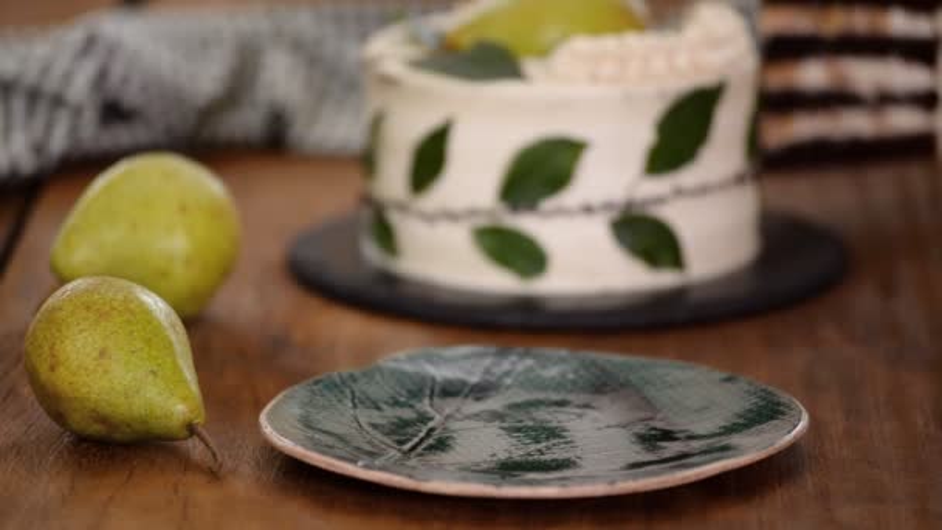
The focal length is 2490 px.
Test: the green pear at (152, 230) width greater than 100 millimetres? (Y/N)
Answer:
N
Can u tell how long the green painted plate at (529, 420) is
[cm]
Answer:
Approximately 19.6 centimetres.
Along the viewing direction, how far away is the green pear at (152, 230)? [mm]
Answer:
Estimated at 1044 millimetres.
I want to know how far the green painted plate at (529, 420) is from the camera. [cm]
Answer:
It's about 91.9 centimetres away.
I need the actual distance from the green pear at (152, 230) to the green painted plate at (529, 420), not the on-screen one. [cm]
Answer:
My estimate is 21.2 centimetres.
